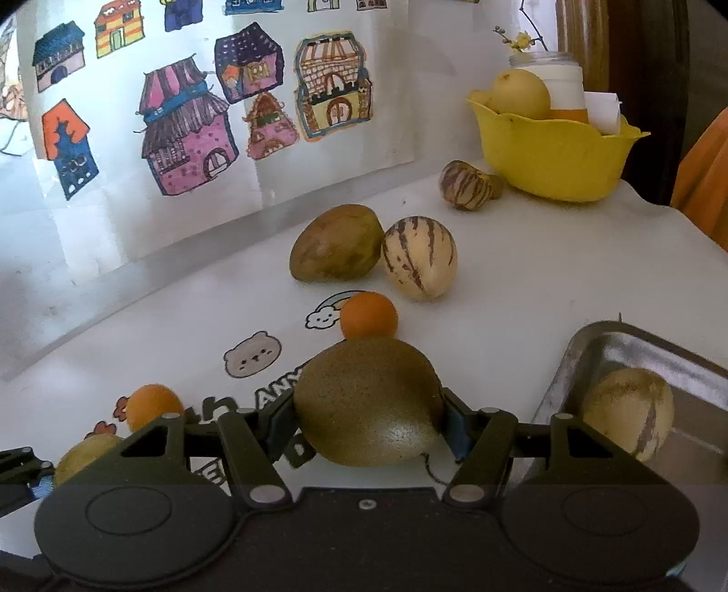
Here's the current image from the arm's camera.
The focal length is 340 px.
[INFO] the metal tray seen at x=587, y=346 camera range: 16.7 centimeters
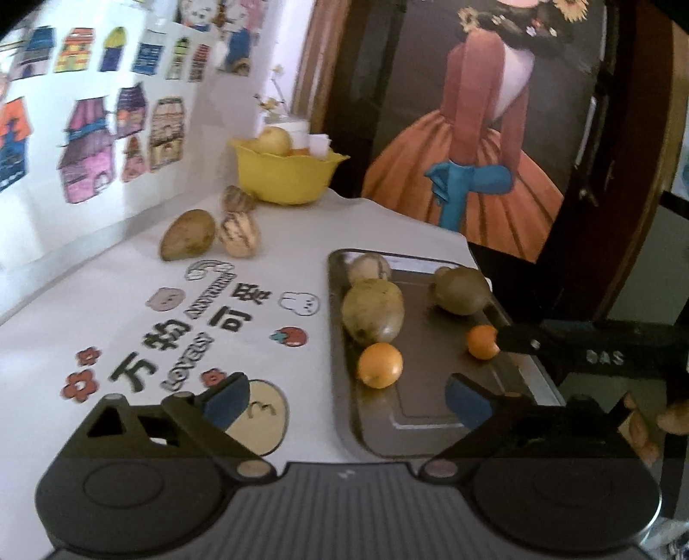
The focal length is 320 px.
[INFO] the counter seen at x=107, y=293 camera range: 24.9 centimeters
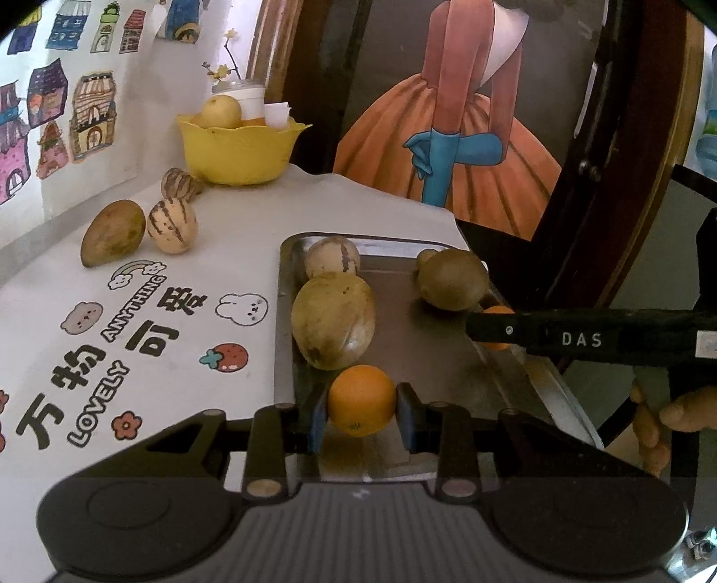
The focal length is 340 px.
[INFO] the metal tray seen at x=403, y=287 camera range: 31.0 centimeters
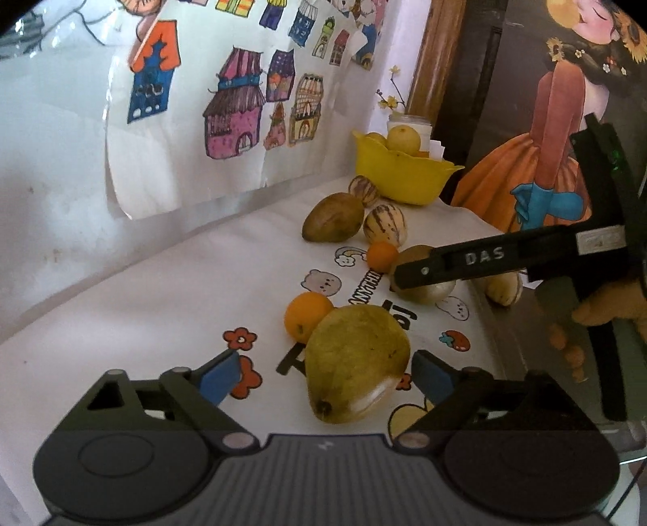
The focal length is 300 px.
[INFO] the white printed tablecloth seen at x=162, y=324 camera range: 17.6 centimeters
